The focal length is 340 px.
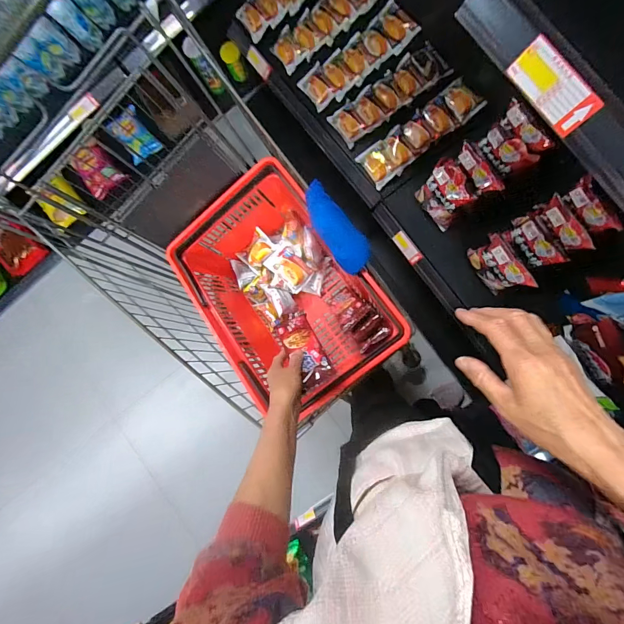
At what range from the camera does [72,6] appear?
897mm

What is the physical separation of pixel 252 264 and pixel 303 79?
0.515 metres

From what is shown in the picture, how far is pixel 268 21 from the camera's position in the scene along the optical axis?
899mm

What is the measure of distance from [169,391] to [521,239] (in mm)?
1573

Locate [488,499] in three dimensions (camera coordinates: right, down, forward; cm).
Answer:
(14.4, 15.3, 27.9)

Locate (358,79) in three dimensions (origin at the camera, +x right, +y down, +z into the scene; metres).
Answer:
(0.120, -0.598, 0.878)

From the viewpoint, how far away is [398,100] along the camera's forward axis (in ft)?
2.860

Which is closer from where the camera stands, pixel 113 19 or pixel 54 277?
pixel 113 19

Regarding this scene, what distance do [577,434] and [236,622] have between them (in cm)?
28.5

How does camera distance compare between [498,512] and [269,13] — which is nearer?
[498,512]

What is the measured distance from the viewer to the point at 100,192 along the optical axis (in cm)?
129.4

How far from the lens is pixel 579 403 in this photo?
284 millimetres

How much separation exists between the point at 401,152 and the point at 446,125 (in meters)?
0.120

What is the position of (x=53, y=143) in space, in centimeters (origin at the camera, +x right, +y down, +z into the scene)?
(-83.7, -54.7, 110.7)

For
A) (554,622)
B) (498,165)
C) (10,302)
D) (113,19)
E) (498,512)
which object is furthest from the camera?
(10,302)

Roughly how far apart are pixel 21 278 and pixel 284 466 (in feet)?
4.911

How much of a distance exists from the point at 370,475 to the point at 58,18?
1304 mm

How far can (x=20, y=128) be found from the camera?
1.040m

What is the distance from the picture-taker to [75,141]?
1168 mm

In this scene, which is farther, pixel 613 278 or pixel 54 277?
pixel 54 277

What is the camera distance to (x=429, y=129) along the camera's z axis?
854 millimetres

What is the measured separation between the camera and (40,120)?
3.469 ft

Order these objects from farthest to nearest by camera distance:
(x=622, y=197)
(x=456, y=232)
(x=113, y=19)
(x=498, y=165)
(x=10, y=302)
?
(x=10, y=302) > (x=113, y=19) > (x=456, y=232) > (x=498, y=165) > (x=622, y=197)
